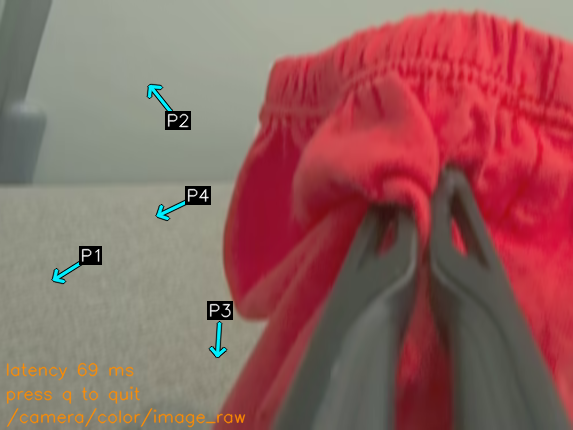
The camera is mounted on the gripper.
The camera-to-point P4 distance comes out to 41.7 centimetres.
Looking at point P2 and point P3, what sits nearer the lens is point P3.
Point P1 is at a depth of 34.0 centimetres.
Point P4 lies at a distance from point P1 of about 9.2 centimetres.
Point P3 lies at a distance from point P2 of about 44.7 centimetres.
